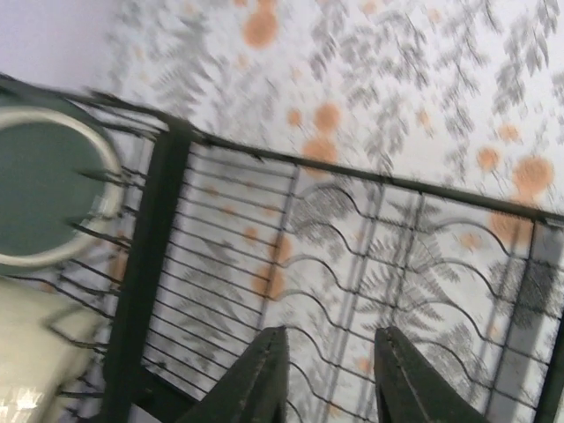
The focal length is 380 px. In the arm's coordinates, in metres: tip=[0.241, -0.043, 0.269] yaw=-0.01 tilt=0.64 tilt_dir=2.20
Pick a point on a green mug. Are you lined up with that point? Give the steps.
Green mug: pixel (26, 140)
Spot straight below the gripper: (452, 265)
Error right in the image: about -0.142 m
Error up in the image: about 0.070 m
Image right, in the arm's axes = (cos(yaw), sin(yaw)) = (cos(-0.01), sin(-0.01)) = (1.000, -0.010)
Image up, in the arm's axes = (-sin(yaw), cos(yaw)) = (0.010, 1.000)
Move = error right * image right + error up * image up = -0.142 * (1.000, -0.010) + 0.070 * (0.010, 1.000) = (-0.141, 0.071) m
Goal = tip + move = (0.241, -0.043) + (-0.141, 0.071) = (0.100, 0.028) m
Length of the move = sqrt((-0.141)^2 + 0.071^2) = 0.158 m
Lined up (within 0.02 m)? 0.158 >= 0.02, so no
